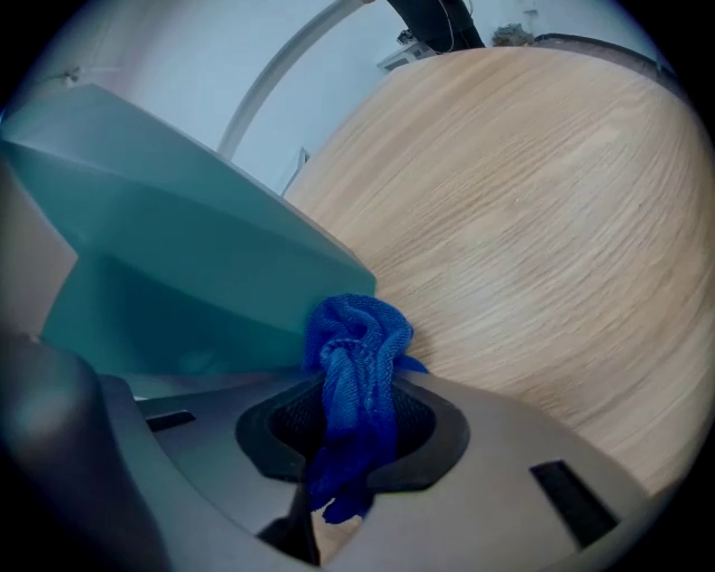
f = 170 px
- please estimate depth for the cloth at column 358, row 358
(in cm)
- About 6.9 centimetres
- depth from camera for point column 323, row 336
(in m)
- About 0.083 metres
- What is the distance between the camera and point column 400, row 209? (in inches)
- About 6.2 inches
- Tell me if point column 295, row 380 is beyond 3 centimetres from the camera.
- Yes
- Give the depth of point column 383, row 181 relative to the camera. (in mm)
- About 192 millimetres
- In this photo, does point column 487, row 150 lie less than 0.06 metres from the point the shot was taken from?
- No
